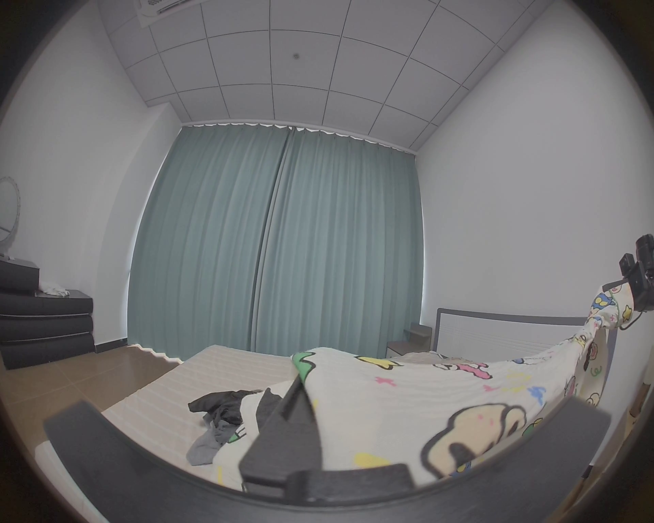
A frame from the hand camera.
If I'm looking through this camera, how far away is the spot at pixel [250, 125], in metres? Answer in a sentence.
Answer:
The camera is 1.82 m from the spot at pixel [250, 125].
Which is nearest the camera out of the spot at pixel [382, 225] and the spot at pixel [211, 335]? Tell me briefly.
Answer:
The spot at pixel [211, 335], by the look of it.
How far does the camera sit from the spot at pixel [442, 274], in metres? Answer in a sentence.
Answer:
The depth is 1.54 m.
